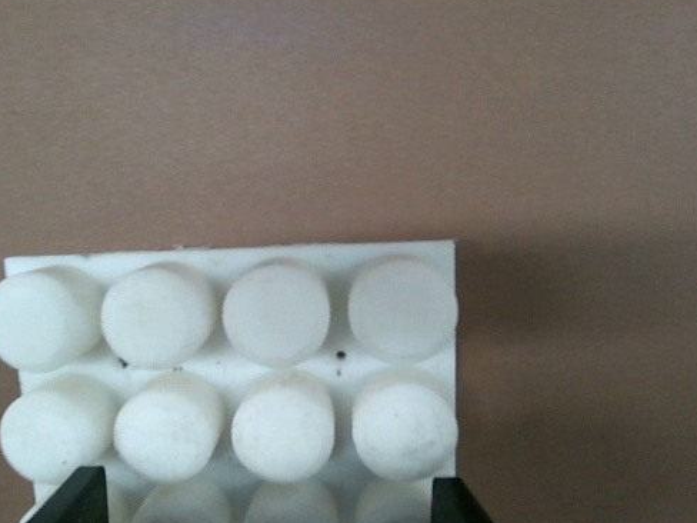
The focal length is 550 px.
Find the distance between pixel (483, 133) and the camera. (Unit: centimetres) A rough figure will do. It's about 15 cm away.
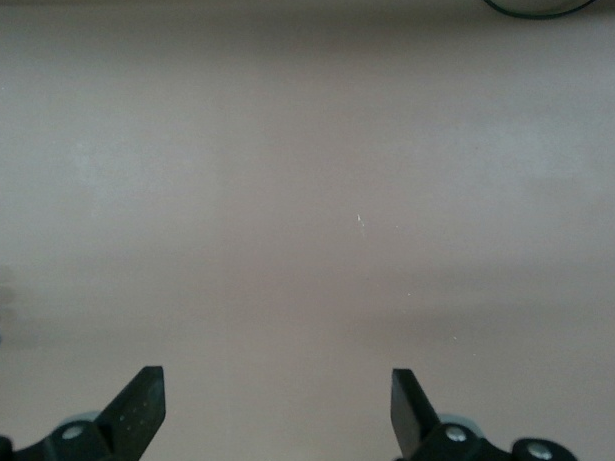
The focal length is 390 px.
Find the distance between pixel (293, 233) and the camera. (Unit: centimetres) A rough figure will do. It's about 57 cm away.
